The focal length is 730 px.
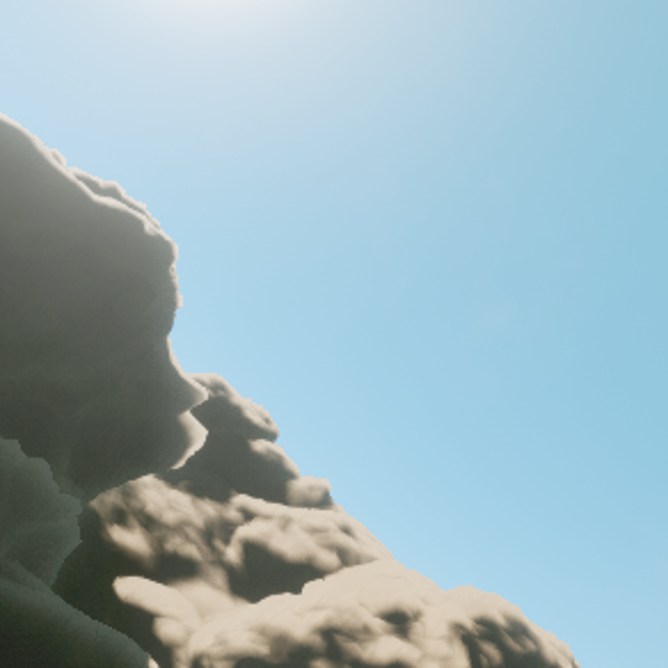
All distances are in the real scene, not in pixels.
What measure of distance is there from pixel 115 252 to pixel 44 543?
2102 centimetres

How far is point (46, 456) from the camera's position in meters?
49.4

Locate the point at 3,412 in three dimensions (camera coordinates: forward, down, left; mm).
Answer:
(47398, 5192, 22419)

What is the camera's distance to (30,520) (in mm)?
38430

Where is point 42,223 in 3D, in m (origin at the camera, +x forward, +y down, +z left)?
(47.63, -7.69, 20.21)

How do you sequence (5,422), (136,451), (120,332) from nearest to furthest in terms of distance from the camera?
(5,422)
(120,332)
(136,451)

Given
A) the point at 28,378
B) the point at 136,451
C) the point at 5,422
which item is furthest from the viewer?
the point at 136,451

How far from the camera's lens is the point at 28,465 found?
34309mm

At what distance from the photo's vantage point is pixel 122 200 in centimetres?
5836

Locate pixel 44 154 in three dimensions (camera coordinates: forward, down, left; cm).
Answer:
(4813, -1263, 2041)

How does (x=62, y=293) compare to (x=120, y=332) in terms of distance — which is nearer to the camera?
(x=62, y=293)

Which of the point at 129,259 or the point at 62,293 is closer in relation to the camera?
the point at 62,293

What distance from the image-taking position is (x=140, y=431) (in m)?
64.0

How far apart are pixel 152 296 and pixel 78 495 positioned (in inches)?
623

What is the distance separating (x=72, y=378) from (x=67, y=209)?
42.6 ft

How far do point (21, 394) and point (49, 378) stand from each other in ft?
9.86

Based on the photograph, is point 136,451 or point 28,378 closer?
point 28,378

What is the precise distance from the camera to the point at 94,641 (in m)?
32.4

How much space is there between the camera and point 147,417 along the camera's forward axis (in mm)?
64061

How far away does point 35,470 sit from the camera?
34767 millimetres

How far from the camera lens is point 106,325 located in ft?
171

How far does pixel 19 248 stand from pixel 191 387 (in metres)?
23.6

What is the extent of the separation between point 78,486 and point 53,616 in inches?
1032
